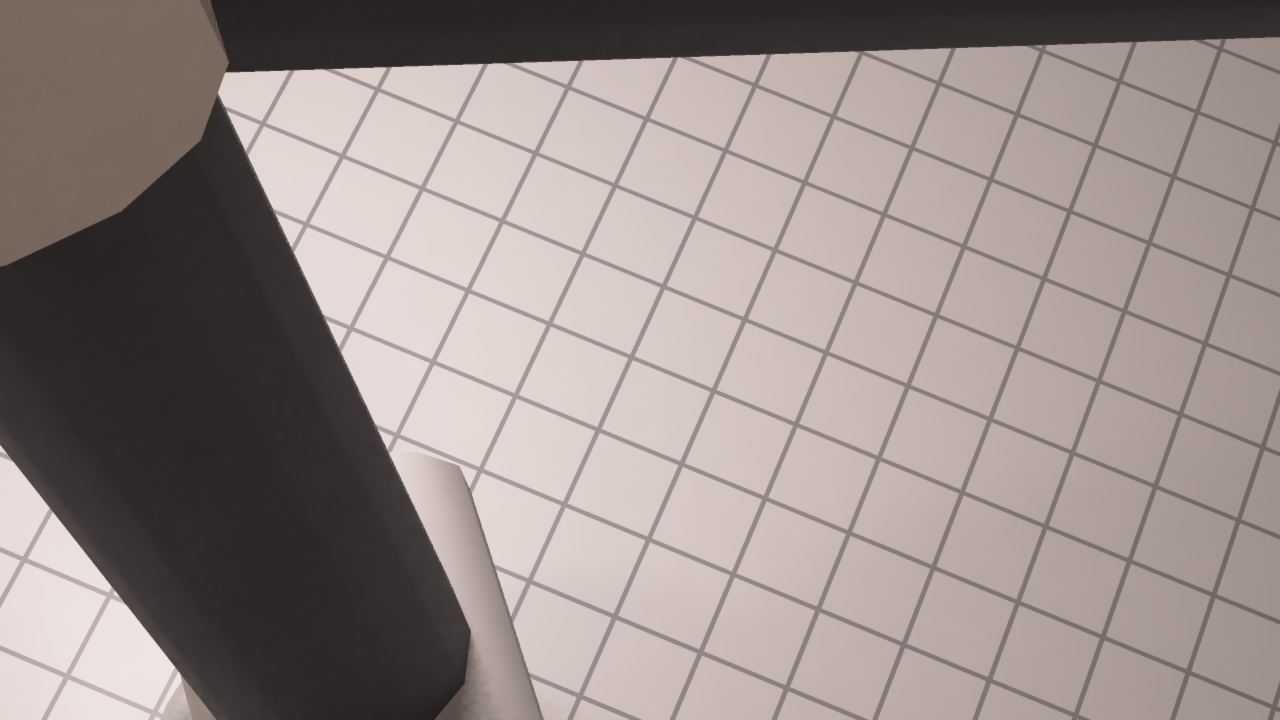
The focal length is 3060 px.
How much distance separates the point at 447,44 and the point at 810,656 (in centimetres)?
58.0

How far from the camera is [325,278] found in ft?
3.85

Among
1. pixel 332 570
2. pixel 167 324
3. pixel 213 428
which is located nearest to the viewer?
pixel 167 324

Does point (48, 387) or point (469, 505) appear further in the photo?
point (469, 505)

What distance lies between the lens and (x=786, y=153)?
1.22 metres

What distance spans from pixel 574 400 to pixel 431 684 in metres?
0.28

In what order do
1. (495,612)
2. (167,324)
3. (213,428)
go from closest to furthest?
(167,324) → (213,428) → (495,612)

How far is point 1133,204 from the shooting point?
1.23 metres

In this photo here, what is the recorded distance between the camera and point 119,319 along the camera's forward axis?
62.0 cm

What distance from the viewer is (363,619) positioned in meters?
0.82

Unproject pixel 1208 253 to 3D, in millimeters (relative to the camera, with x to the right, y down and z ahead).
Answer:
(228, -43, 1226)

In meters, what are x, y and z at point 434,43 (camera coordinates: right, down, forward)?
(-0.039, -0.060, 0.579)

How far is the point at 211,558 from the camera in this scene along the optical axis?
740mm

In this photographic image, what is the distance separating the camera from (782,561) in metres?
1.14

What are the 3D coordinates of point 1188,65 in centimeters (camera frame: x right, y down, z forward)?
(22.7, -12.2, 126.7)

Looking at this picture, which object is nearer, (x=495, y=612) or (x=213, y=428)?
(x=213, y=428)

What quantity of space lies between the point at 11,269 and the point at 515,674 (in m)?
0.39

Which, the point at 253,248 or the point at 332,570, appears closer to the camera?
the point at 253,248

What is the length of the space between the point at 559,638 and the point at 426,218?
181mm

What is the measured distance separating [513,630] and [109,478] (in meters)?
0.30

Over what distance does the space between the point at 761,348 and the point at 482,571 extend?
0.25 metres

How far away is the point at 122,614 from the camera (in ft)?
3.62

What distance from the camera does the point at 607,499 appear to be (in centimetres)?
114.6
